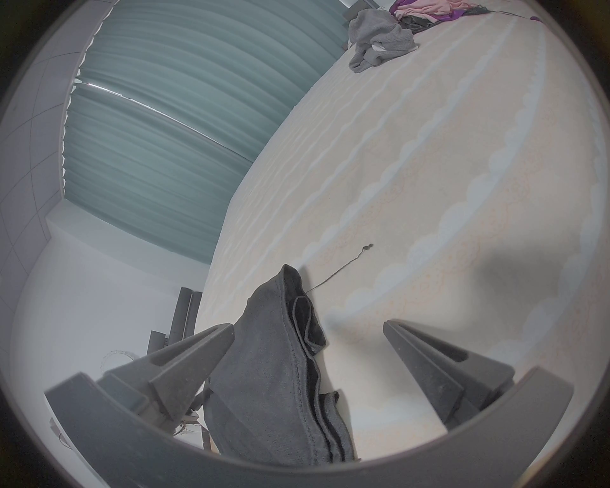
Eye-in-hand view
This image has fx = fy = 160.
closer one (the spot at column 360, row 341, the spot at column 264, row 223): The spot at column 360, row 341
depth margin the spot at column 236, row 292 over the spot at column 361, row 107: 103mm
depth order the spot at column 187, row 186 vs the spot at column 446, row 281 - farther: The spot at column 187, row 186
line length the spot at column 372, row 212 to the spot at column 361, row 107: 219mm
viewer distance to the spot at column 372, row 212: 134mm
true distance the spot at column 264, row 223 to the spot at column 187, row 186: 1664mm
